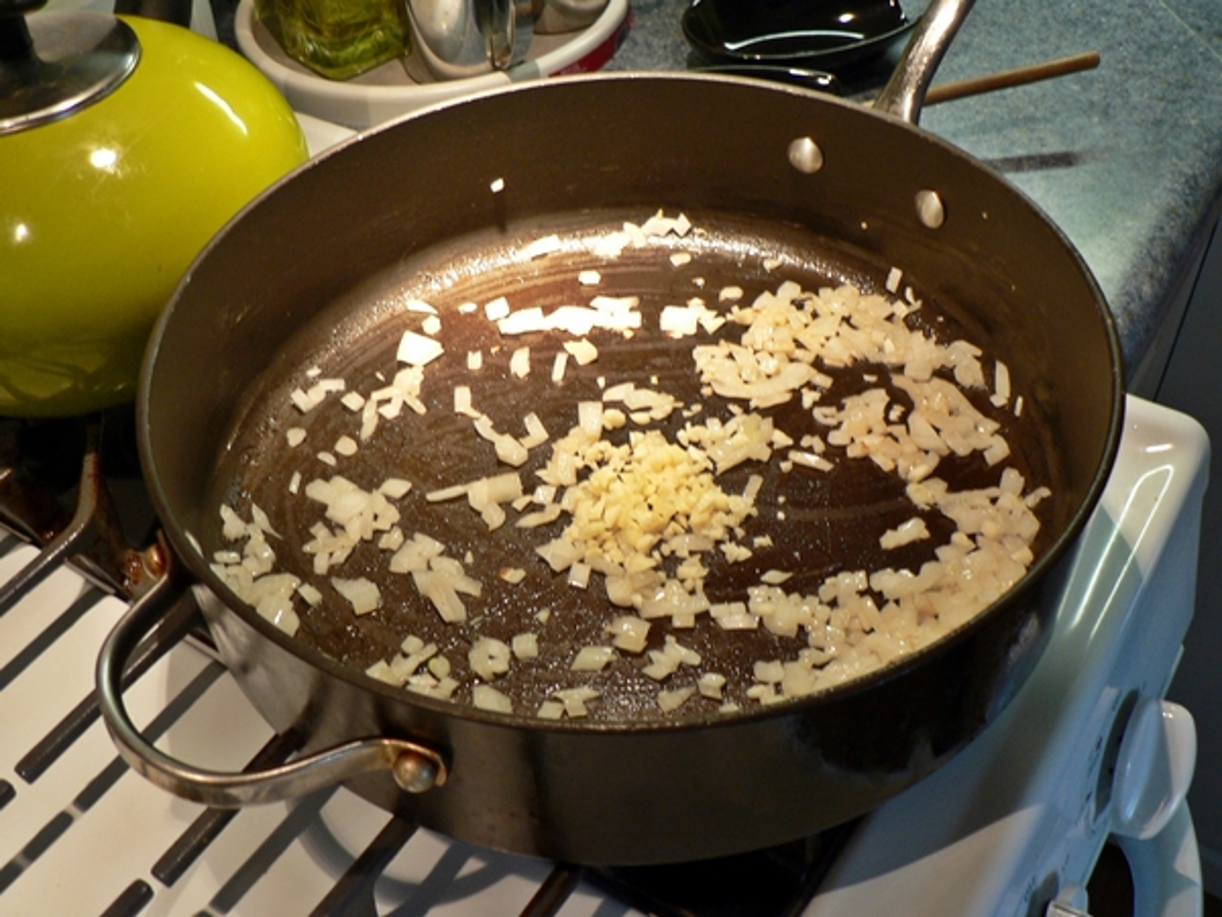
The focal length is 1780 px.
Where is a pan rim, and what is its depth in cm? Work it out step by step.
Pixel: (628, 726)
Edges: (147, 473), (1117, 433)
Apparent span = sqrt((1117 - 147)**2 + (473 - 433)**2) = 971 px
True span ~ 27.5 cm
Depth = focal length * true span / apparent span = 1780 * 27.5 / 971 = 50.4 cm
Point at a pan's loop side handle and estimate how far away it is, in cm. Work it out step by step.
Pixel: (259, 781)
Edges: (96, 671), (438, 785)
Apparent span = sqrt((438 - 96)**2 + (785 - 671)**2) = 360 px
True span ~ 9.9 cm
Depth = focal length * true span / apparent span = 1780 * 9.9 / 360 = 49.0 cm
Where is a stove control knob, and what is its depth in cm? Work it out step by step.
Pixel: (1151, 769)
Edges: (1135, 836), (1170, 702)
Apparent span = sqrt((1170 - 1135)**2 + (836 - 702)**2) = 138 px
True span ~ 4.9 cm
Depth = focal length * true span / apparent span = 1780 * 4.9 / 138 = 63.2 cm
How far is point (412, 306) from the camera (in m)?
0.740
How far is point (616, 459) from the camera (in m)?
0.657
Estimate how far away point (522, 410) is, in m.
0.688
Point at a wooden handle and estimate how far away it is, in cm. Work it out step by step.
Pixel: (1011, 78)
Edges: (925, 98), (1098, 58)
Apparent span = sqrt((1098 - 925)**2 + (98 - 58)**2) = 178 px
True span ~ 7.4 cm
Depth = focal length * true span / apparent span = 1780 * 7.4 / 178 = 74.0 cm
